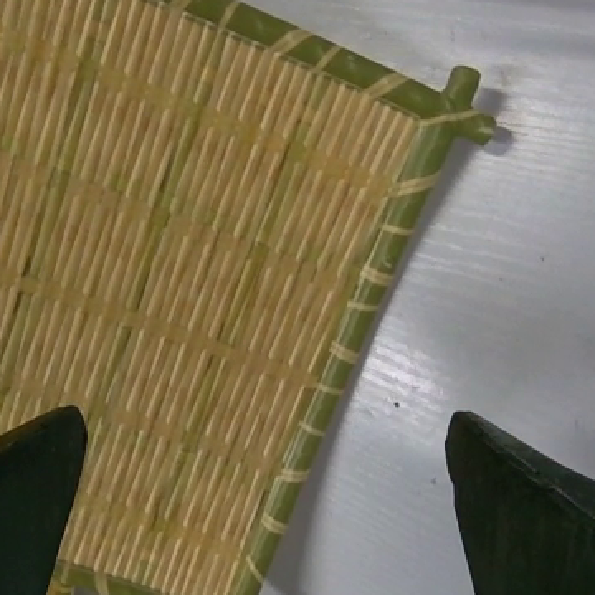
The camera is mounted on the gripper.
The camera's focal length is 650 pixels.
[request] Relative to my fingertips, how far to the side is the woven plate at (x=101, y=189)?
(A) left by 6 cm (B) right by 6 cm
[reply] (A)
[request] Quick one: depth of the woven plate?
(A) 12 cm (B) 21 cm
[reply] (B)
